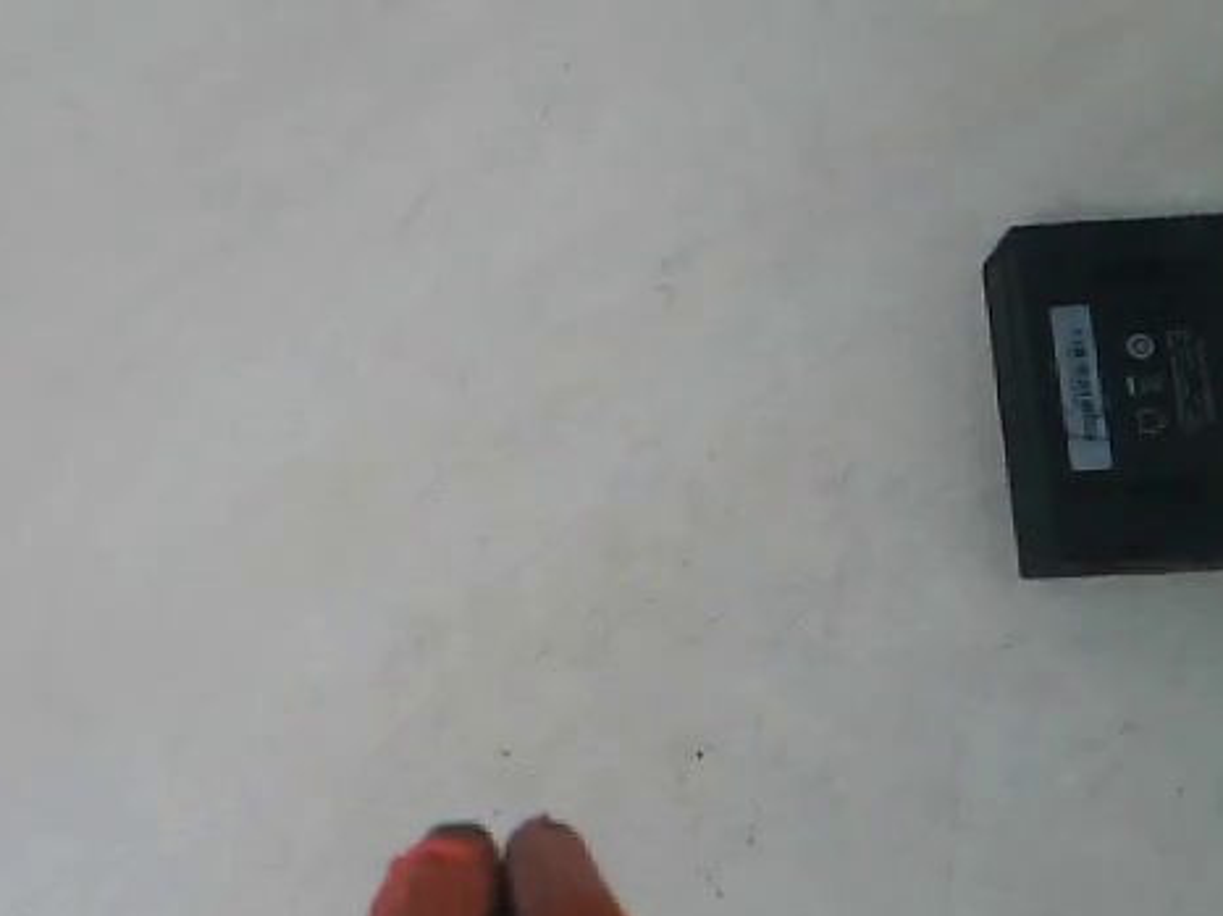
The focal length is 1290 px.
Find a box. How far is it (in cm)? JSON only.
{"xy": [1135, 395], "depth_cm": 29.9}
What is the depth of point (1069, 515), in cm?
29.7
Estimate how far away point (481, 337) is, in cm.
33.4
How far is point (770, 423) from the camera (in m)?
0.326
